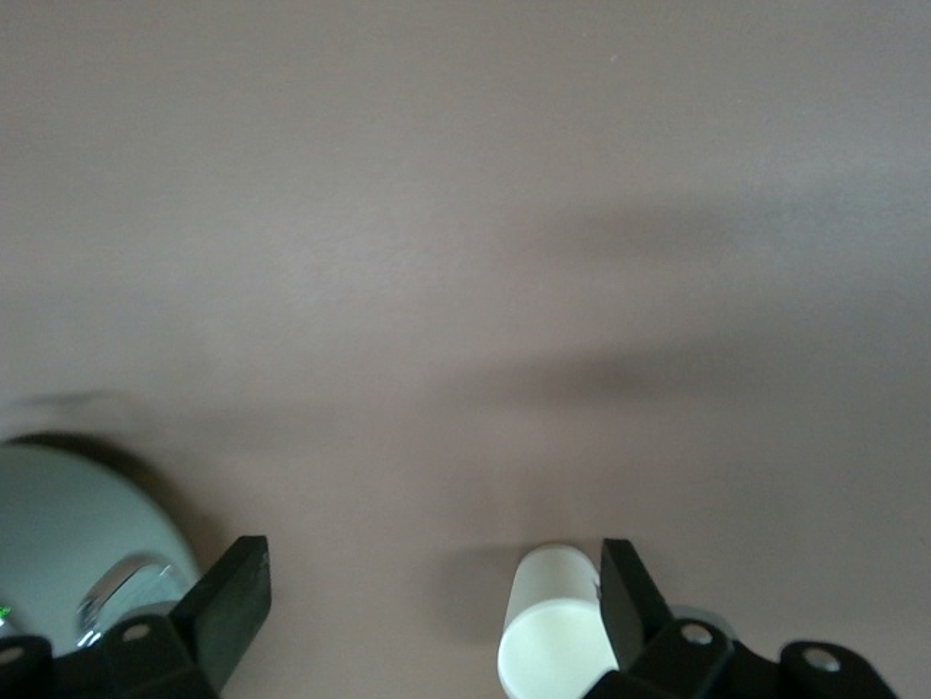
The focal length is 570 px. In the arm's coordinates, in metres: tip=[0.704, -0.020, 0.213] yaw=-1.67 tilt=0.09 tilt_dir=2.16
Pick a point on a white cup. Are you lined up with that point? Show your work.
White cup: pixel (554, 651)
Going straight down, the gripper lands at: (477, 402)
Gap right in the picture ≈ 0.047 m
Gap up in the picture ≈ -0.128 m
Picture right, in the arm's axes = (cos(yaw), sin(yaw)) = (cos(-1.67), sin(-1.67)) = (-0.099, -0.995)
Picture up, in the arm's axes = (-sin(yaw), cos(yaw)) = (0.995, -0.099)
Move = gap right · picture right + gap up · picture up = 0.047 · (-0.099, -0.995) + (-0.128) · (0.995, -0.099) = (-0.132, -0.034) m
Goal = tip + move = (0.704, -0.020) + (-0.132, -0.034) = (0.572, -0.054) m
Distance to move = √((-0.132)² + (-0.034)²) = 0.136 m
Lined up (within 0.02 m)? 0.136 ≥ 0.02, so no
